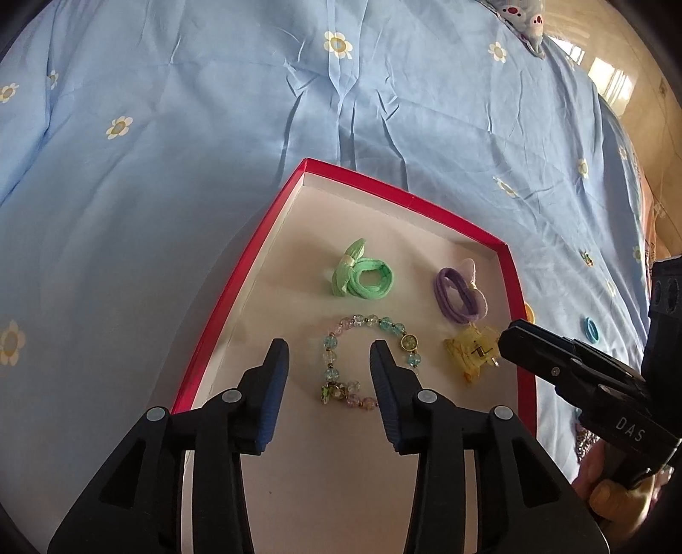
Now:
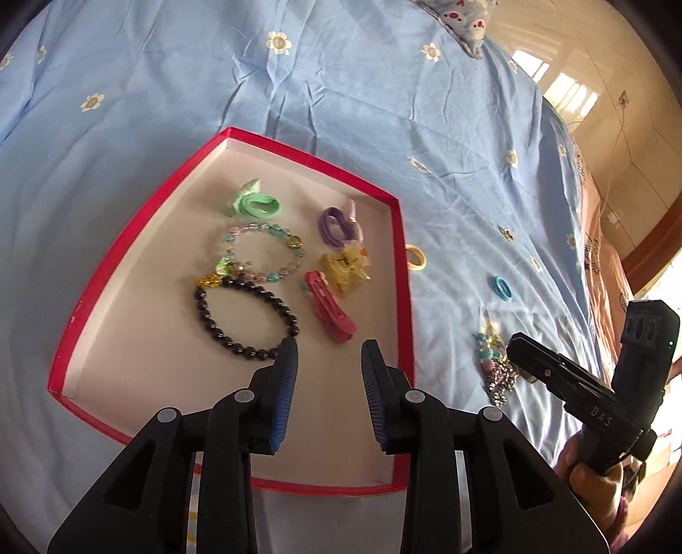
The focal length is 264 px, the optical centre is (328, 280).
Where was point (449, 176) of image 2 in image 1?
[533, 196]
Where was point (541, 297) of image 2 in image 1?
[619, 329]
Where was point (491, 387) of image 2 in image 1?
[580, 447]
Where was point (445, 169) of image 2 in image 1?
[528, 188]
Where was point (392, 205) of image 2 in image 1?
[500, 251]
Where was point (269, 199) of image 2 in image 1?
[377, 264]
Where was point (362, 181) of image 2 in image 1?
[467, 224]
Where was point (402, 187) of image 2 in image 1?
[502, 223]
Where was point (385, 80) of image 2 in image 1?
[458, 86]
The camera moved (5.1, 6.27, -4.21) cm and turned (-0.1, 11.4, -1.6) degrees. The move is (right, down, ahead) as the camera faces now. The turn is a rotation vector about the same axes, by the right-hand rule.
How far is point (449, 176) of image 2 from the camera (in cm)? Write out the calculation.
Match in image 1: (533, 196)
Lens distortion: too large to triangulate
Estimated depth ≈ 43.4 cm
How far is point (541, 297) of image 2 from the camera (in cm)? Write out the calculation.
Match in image 1: (619, 329)
Lens distortion: too large to triangulate
Estimated depth ≈ 35.3 cm
